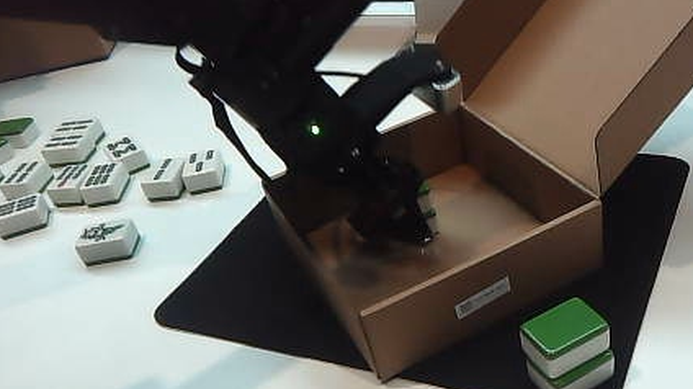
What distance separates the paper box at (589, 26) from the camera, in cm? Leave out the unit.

59.2

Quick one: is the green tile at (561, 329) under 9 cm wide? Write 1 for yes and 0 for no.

1

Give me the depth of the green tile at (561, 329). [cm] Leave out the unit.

44.0

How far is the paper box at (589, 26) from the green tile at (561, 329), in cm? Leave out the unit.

27.8

